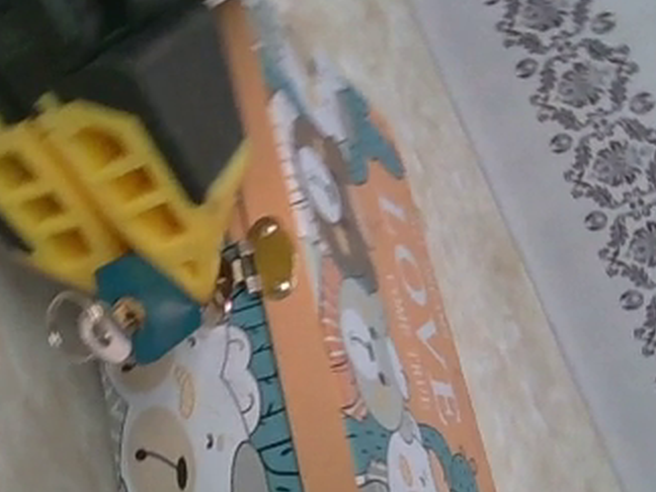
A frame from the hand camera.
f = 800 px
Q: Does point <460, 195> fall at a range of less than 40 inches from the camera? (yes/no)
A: yes
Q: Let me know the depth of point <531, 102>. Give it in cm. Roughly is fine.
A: 61 centimeters
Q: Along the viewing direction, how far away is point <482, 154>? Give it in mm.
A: 627 millimeters
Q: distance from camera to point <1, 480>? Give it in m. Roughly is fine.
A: 0.22 meters
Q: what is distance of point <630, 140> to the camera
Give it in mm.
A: 580 millimeters
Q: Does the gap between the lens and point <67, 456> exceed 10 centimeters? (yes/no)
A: yes
